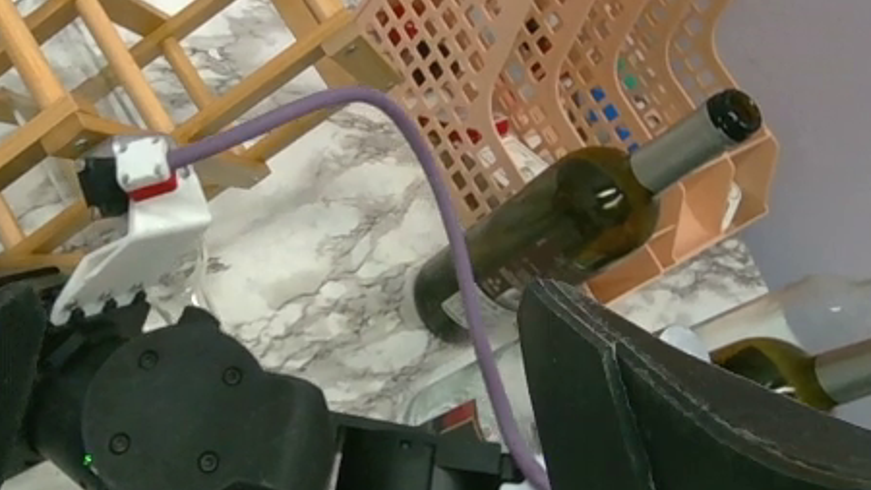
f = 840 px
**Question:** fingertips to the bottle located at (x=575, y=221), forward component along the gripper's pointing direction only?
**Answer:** approximately 22.5 cm

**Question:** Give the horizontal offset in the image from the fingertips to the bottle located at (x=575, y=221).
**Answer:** right by 16.2 cm

